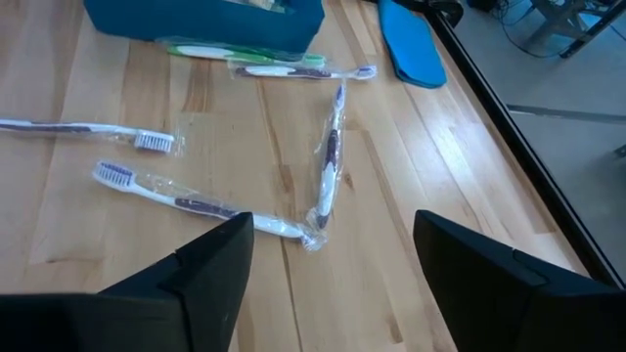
From the camera, how far is the spot at (559, 226)?
A. 72.9 centimeters
B. 39.5 centimeters

B

How far apart are the spot at (559, 226) and the spot at (128, 233) in real space, point to point?
A. 47.5 centimeters
B. 27.4 centimeters
C. 15.8 centimeters

A

Check whether the distance from the camera to the spot at (205, 22) exceeds 50 centimeters.
A. No
B. Yes

A

In terms of distance to the camera, which is greater: the spot at (337, 75) or the spot at (125, 168)?
A. the spot at (337, 75)
B. the spot at (125, 168)

A

Between the spot at (128, 233) and the spot at (470, 205), which is at greater depth?
A. the spot at (470, 205)
B. the spot at (128, 233)

A

Could you tell me how far apart the spot at (125, 168) and the spot at (337, 75) really are?
A. 7.2 centimeters
B. 14.1 centimeters
C. 53.5 centimeters
D. 27.4 centimeters

D

What is the direct line distance between the spot at (471, 177) and the spot at (205, 22)?
A. 18.6 centimeters
B. 132.8 centimeters
C. 35.8 centimeters
D. 68.9 centimeters

C

